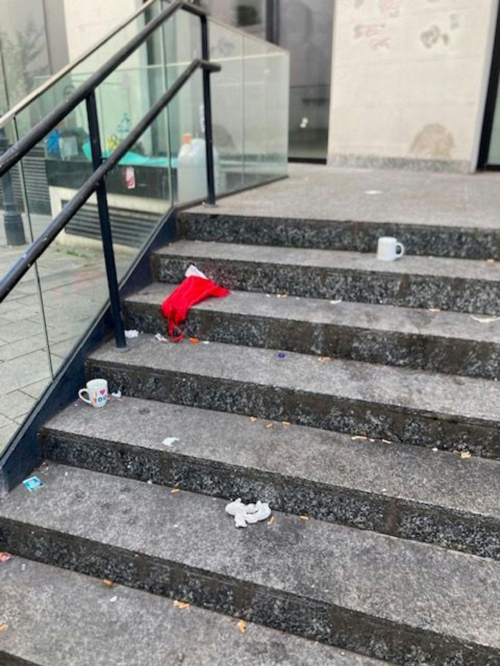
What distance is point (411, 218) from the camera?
9.43 feet

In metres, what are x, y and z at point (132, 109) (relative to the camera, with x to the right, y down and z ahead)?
(-0.70, -1.34, 3.20)

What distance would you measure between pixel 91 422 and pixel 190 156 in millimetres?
1895

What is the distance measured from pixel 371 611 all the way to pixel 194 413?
1.03 metres

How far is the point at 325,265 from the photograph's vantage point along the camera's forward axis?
2.59m

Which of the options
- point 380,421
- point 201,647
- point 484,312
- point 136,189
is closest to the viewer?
point 201,647

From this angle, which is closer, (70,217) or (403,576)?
(403,576)

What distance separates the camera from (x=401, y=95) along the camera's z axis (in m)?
5.08

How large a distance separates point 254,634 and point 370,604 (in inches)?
14.5

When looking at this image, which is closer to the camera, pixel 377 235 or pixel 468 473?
pixel 468 473

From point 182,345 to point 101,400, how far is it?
0.45 metres

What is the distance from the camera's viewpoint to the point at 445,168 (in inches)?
201

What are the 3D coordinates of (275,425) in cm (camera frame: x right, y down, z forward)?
(10, 37, 213)

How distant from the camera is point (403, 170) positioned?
523 centimetres

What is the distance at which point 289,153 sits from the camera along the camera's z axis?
6258mm

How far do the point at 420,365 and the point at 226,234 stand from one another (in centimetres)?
139

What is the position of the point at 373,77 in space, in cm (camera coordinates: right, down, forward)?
(119, -246, 516)

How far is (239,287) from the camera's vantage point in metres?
2.76

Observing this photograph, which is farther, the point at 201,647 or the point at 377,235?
the point at 377,235

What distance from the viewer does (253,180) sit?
420 centimetres

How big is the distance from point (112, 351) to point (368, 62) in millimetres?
4179

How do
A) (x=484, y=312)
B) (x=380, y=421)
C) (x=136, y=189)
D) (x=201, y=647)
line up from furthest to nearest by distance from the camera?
(x=136, y=189) → (x=484, y=312) → (x=380, y=421) → (x=201, y=647)

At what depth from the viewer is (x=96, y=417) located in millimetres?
2232
